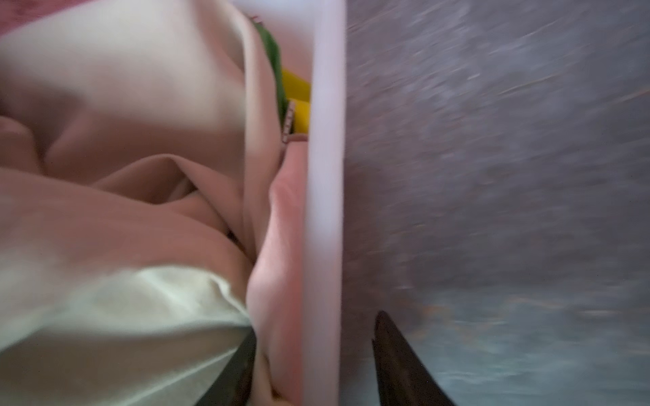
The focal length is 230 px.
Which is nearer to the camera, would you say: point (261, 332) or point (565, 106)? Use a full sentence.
Between point (565, 106) and point (261, 332), the nearer to the camera turns out to be point (261, 332).
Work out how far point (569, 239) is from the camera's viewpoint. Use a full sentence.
From the viewpoint of this photo, point (569, 239) is 13.5 centimetres away.
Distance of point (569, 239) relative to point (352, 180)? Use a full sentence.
In the real scene, point (352, 180) and point (569, 239) are separated by 13.6 centimetres, point to point.
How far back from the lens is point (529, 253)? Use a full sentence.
In camera coordinates, point (529, 253) has a depth of 13.9 centimetres.
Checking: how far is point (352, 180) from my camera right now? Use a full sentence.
The camera is separated from point (352, 180) by 18.6 centimetres.
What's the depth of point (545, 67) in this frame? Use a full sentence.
In camera coordinates, point (545, 67) has a depth of 15.9 centimetres.
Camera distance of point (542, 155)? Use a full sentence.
Point (542, 155) is at a depth of 14.8 centimetres.
